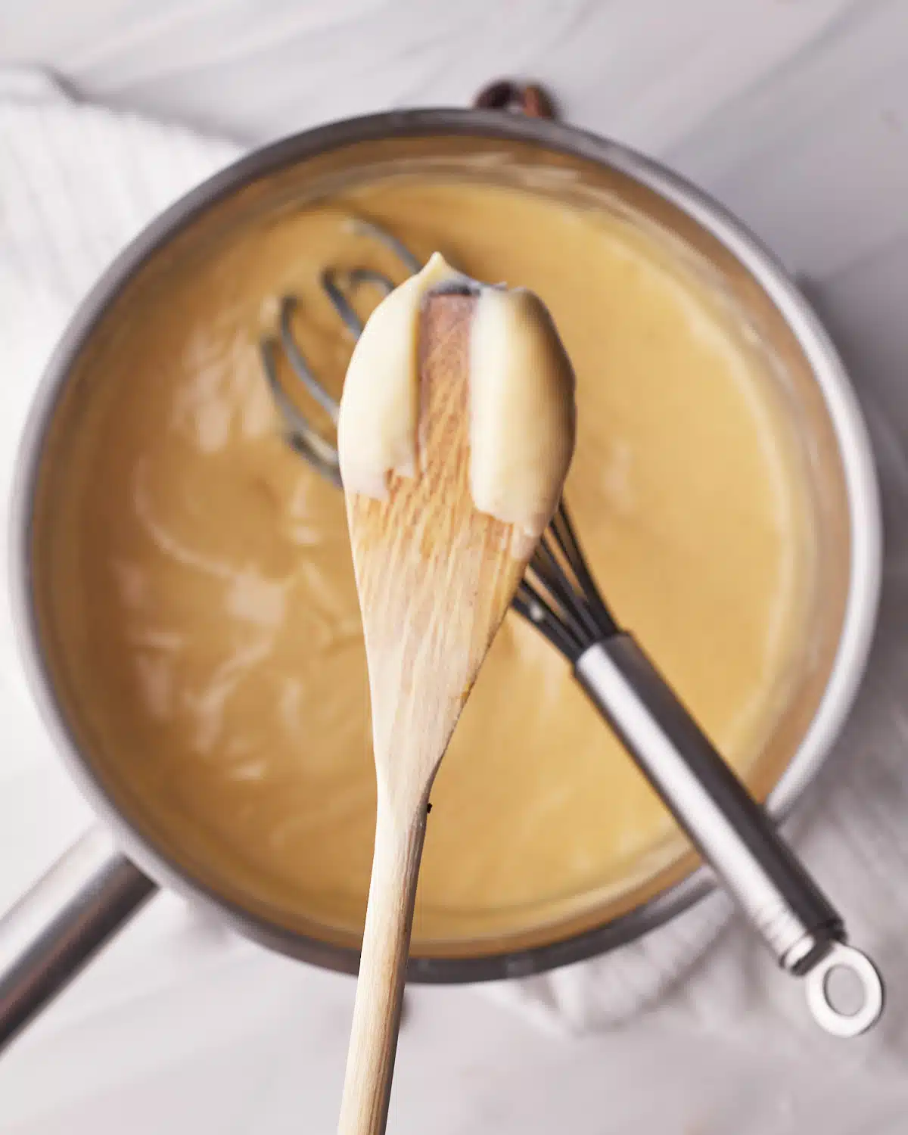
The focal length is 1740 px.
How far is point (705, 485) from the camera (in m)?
0.424
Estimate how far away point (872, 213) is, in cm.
42.7
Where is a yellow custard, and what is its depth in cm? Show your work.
Position in the image: (283, 610)
Edge pixels: (84, 712), (776, 417)
Size in the image = √((776 − 84)² + (712 − 417)²) = 752 px
Real size ≈ 18.2 cm
Distance = focal length × real size / size in the image = 1740 × 18.2 / 752 = 42.1 cm
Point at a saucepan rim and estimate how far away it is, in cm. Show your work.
Position in the image: (712, 225)
Edge pixels: (17, 613), (862, 429)
Size in the image = √((862 − 17)² + (613 − 429)²) = 865 px
Real size ≈ 19.0 cm
Distance = focal length × real size / size in the image = 1740 × 19.0 / 865 = 38.2 cm
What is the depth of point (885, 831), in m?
0.423
